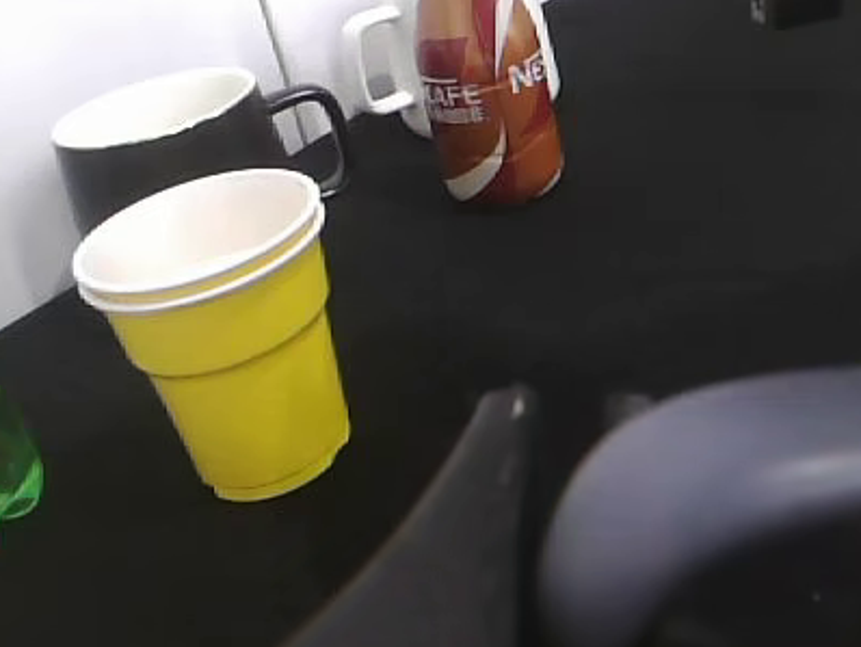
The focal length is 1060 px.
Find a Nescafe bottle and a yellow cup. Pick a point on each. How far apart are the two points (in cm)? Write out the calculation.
Nescafe bottle: at (481, 68), depth ≈ 45.7 cm
Yellow cup: at (217, 332), depth ≈ 29.7 cm
Difference across the image ≈ 11.1 cm
Depth difference = 45.7 − 29.7 = 16.0 cm
Straight-line distance = √(difference across the image² + depth difference²) = √(11.1² + 16.0²) = 19.5 cm
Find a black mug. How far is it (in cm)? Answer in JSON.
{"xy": [176, 133], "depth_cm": 40.4}
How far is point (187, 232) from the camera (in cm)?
34.4
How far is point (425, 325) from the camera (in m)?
0.397
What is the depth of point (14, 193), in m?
0.471
